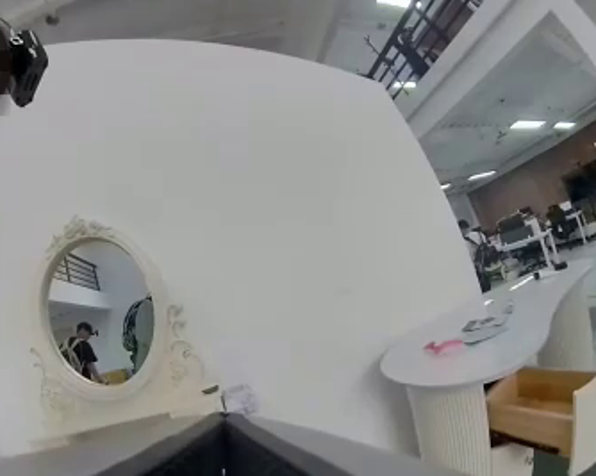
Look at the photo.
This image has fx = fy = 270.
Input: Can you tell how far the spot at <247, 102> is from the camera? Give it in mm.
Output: 1253 millimetres
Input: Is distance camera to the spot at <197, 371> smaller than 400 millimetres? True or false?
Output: False
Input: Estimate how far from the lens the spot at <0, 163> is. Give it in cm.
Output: 78.1 centimetres
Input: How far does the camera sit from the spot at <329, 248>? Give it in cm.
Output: 113.4 centimetres
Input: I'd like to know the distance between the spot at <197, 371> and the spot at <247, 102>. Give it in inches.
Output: 47.9 inches
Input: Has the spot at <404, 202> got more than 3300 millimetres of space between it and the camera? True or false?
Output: False
